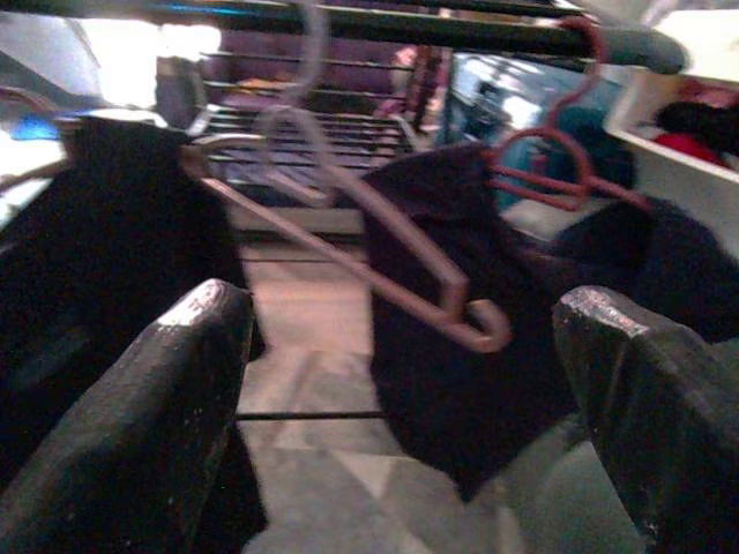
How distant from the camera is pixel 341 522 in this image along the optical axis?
2.912ft

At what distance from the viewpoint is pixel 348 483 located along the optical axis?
955 mm

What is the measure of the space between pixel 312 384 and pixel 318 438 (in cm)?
16.4

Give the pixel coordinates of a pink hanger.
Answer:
(395,225)

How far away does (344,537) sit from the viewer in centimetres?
86.7

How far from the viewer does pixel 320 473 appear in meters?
0.964

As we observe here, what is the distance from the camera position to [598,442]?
0.277ft

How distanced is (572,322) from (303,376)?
1146mm

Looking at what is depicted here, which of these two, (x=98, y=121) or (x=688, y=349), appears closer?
(x=688, y=349)

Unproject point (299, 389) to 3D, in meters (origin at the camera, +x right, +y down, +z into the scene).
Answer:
(-0.174, 0.290, 1.155)

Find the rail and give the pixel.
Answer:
[345, 29]

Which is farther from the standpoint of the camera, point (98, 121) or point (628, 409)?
point (98, 121)

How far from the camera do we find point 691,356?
6.8 cm

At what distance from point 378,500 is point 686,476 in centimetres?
96.9

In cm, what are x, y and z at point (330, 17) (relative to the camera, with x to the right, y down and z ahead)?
(-2.4, -15.4, 28.5)

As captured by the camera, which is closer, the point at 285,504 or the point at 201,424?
the point at 201,424

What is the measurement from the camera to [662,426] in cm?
6.8

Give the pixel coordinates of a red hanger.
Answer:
(543,161)

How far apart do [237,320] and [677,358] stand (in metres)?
0.072

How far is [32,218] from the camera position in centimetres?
32.6
